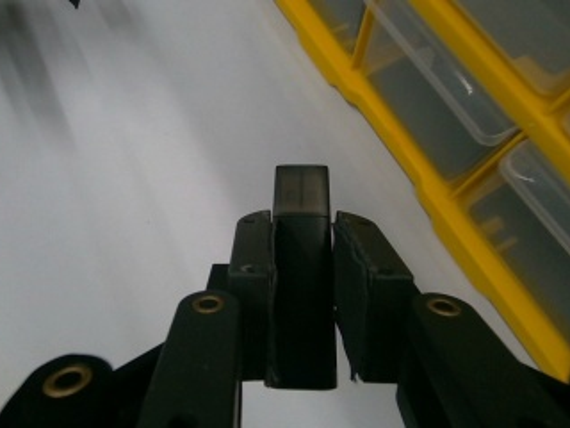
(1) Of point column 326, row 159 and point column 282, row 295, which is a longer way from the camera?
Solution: point column 326, row 159
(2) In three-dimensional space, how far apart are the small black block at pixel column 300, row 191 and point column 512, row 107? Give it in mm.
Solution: 144
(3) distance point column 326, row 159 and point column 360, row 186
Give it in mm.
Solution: 33
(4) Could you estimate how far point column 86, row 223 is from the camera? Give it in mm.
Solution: 274
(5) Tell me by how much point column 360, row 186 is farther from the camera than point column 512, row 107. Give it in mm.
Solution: 109
